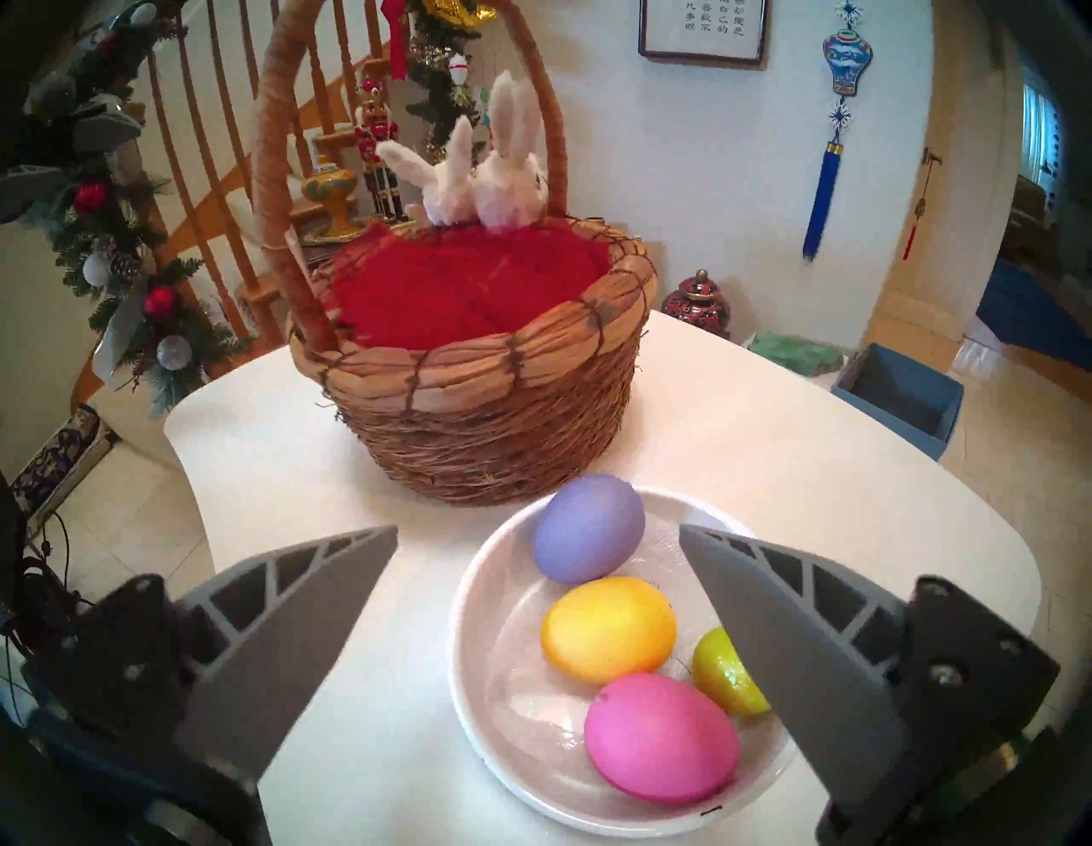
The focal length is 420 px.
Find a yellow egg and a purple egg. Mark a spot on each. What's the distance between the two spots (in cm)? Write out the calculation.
Yellow egg: pixel (608, 630), depth ≈ 15.0 cm
Purple egg: pixel (589, 527), depth ≈ 16.4 cm
Gap across the image ≈ 3.6 cm
Depth gap = 16.4 − 15.0 = 1.4 cm
Distance = √(gap across the image² + depth gap²) = √(3.6² + 1.4²) = 3.9 cm
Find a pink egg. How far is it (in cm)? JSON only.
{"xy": [661, 741], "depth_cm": 11.8}
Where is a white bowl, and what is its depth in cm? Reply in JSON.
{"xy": [521, 712], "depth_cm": 16.2}
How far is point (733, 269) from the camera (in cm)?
134.1
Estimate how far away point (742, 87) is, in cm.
101.6
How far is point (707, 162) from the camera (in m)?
1.189
